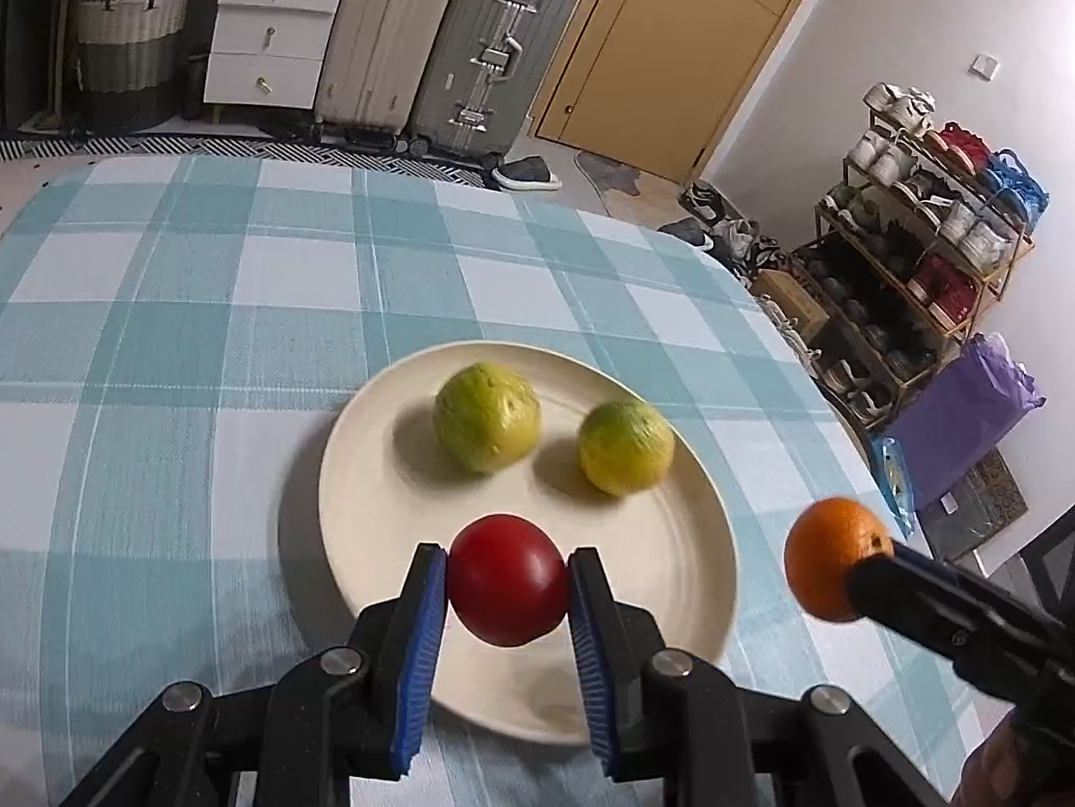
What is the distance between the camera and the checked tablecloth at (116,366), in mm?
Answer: 211 millimetres
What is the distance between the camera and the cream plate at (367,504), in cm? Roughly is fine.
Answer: 21 centimetres
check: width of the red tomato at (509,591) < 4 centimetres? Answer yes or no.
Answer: yes
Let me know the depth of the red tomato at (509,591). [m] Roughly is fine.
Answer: 0.11 metres
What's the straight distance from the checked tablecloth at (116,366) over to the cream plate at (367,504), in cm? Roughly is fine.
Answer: 15 centimetres
